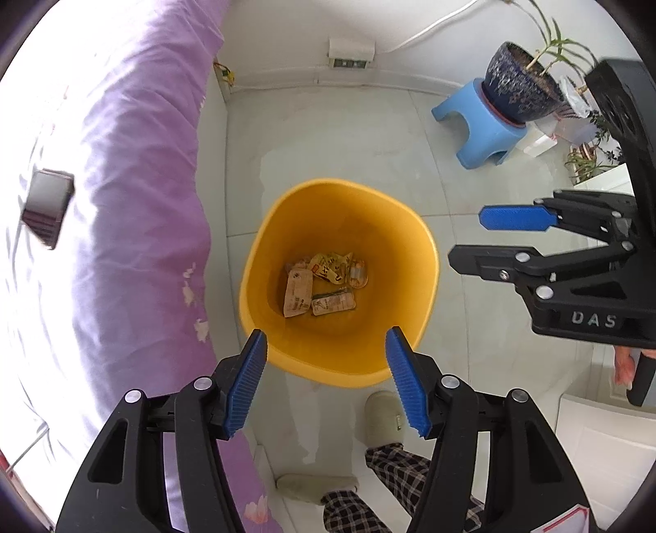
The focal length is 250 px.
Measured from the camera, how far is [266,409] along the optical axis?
58.9 cm

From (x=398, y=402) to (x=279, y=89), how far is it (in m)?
1.04

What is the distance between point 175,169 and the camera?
0.23 meters

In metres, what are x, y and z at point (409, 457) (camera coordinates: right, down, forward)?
(0.197, 0.444, 0.453)

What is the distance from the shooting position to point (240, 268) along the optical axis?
62.1cm

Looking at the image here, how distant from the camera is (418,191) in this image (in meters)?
0.70

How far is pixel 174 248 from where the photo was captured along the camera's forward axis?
0.709ft

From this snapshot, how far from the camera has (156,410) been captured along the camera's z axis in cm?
6.3

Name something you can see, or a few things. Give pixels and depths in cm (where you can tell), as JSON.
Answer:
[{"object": "potted plant", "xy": [521, 81]}, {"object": "purple floral cover", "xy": [135, 205], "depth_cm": 17.2}, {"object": "blue stool", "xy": [480, 128], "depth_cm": 58.0}, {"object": "yellow waste bin", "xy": [389, 246], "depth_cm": 37.9}]

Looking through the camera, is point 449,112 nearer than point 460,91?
No

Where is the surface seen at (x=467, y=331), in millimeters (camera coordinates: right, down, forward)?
(427, 184, 667)

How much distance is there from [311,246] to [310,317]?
5.27 inches

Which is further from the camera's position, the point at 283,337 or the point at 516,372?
the point at 516,372

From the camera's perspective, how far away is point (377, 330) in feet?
1.25

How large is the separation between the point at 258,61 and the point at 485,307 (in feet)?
3.46

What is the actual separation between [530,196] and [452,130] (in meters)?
0.44

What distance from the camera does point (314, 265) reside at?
0.46 metres

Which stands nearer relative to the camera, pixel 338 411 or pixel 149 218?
pixel 149 218
